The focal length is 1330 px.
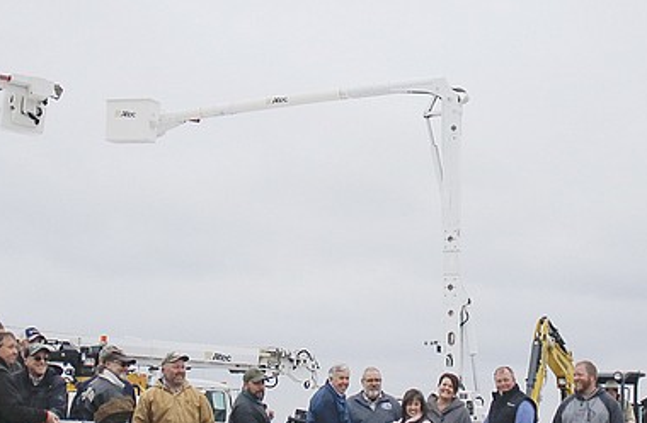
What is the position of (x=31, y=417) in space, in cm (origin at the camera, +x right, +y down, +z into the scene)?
(-212, 149, 959)

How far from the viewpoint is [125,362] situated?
11406 mm

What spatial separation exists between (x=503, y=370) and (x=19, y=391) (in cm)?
451

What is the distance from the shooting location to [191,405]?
10785 mm

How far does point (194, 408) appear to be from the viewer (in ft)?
35.4

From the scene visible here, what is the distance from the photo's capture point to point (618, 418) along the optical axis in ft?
38.4

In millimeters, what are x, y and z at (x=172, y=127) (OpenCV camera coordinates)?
(-2430, -1358, 21296)

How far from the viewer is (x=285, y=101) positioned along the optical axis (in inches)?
839

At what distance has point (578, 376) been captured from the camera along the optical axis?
466 inches

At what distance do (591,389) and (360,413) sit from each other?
2.20 metres

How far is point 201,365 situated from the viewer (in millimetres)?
27844

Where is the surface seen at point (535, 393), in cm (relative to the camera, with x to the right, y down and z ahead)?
(320, 274, 2026)

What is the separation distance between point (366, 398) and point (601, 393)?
2226 millimetres

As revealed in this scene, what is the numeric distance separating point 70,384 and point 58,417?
9.19 m

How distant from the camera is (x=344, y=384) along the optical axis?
12.1 metres

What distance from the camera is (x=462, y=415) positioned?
12485mm

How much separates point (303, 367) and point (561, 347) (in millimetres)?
8643
